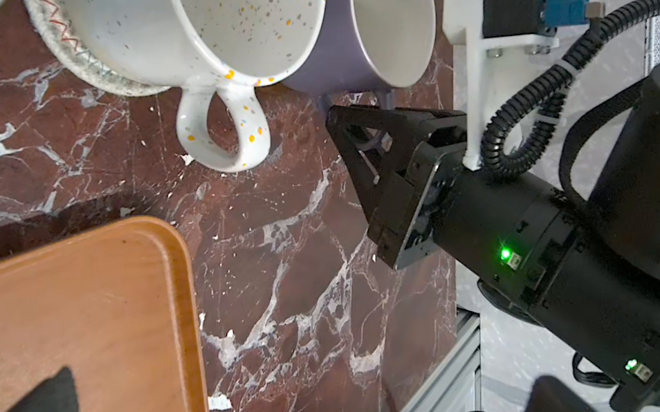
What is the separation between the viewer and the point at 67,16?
20.4 centimetres

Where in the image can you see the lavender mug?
[376, 12]

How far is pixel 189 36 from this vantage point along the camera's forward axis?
0.155 metres

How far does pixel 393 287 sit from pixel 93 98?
366 millimetres

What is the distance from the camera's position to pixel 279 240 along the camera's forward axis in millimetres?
357

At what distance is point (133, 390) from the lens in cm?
26.9

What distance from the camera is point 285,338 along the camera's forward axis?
37.7 centimetres

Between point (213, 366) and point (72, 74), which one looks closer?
point (72, 74)

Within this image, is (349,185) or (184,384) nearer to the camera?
(184,384)

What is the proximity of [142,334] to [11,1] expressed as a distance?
6.87 inches

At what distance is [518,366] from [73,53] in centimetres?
70.1

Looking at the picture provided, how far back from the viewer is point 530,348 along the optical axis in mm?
704

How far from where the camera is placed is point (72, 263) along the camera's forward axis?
22.9cm

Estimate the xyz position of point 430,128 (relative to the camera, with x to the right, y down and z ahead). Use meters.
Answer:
(0.051, -0.038, 0.241)

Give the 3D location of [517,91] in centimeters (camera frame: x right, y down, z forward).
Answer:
(9.3, -5.5, 23.4)

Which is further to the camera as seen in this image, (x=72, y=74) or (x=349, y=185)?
(x=349, y=185)

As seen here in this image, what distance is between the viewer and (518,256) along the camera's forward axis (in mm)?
225

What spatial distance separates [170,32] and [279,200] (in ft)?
0.661
